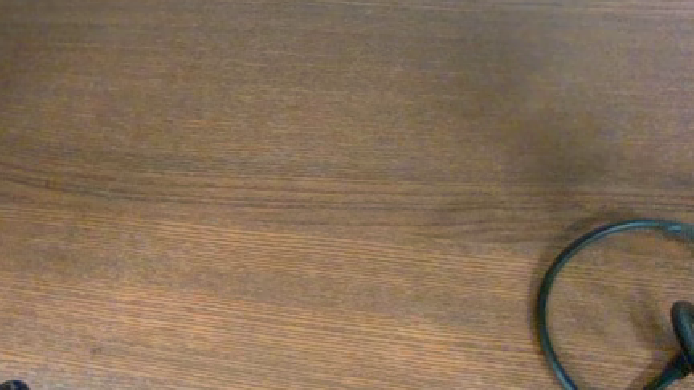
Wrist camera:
Estimate the camera's range to the point at (140, 203).
[A] 63.8 centimeters [B] 33.1 centimeters
Answer:
B
Range to the point at (559, 336)?
[A] 29.5 centimeters [B] 46.6 centimeters [C] 18.7 centimeters [D] 73.5 centimeters
Answer:
A
depth check: the point at (126, 382) vs the point at (373, 180), which is farther
[A] the point at (373, 180) [B] the point at (126, 382)
Answer:
A
